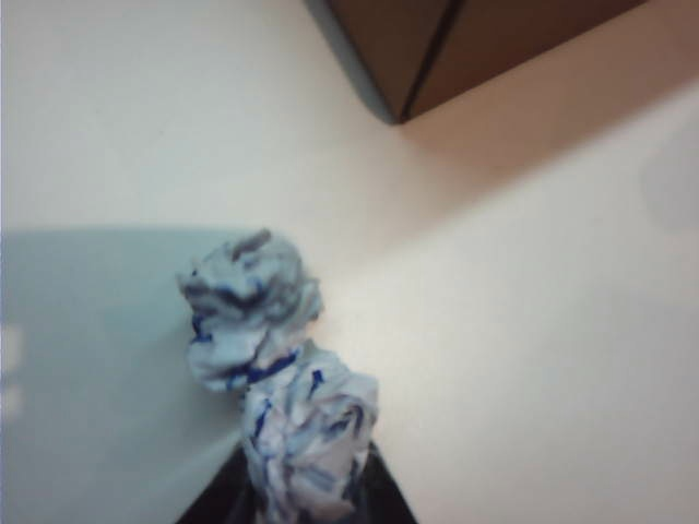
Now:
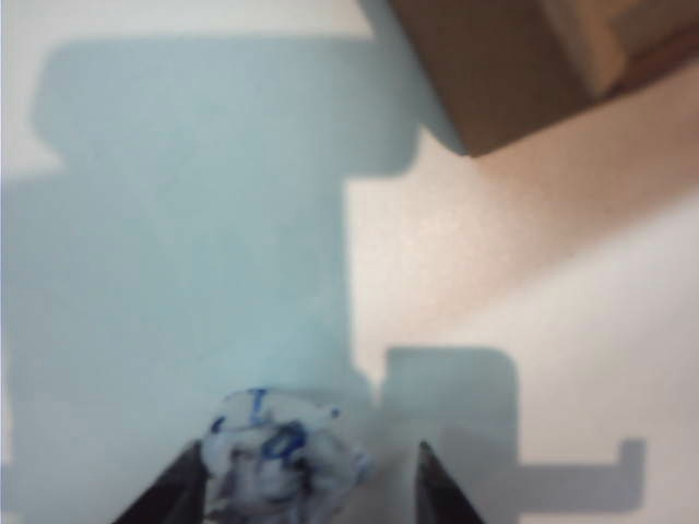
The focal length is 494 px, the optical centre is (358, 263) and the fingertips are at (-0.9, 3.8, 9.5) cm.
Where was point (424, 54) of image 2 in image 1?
[356, 37]
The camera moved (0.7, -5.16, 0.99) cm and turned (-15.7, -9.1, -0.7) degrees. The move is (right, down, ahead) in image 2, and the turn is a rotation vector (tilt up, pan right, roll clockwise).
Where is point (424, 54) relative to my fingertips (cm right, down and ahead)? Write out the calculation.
Same point in image 1: (356, 37)
Lens distortion: small
With the camera's turn undone = (356, 37) rotated by (15.7, 9.1, 0.7) degrees = (447, -160)
Shift in y = -160 - 54 = -214 px
Pixels from centre = -160 - 263 = -423 px
Depth = (focal length · move down - pixels from centre · move ahead) / shift = (494 · (-5.16) - (-423) · 0.99) / (-214) = (-2549.04 - (-418.77)) / (-214) = -2130.27 / (-214) = 10.0 cm
Right of the camera = (x - centre x) · depth / focal length = (424 - 358) · 10.0 / 494 = 1.3 cm
Down from the camera = (y - centre y) · depth / focal length = (54 - 263) · 10.0 / 494 = -4.2 cm
From the fingertips = (right, down, depth) - fingertips = (1.3, -4.2, 10.0) - (-0.9, 3.8, 9.5) = (2.2, -8.0, 0.5) cm
Between the fingers? no
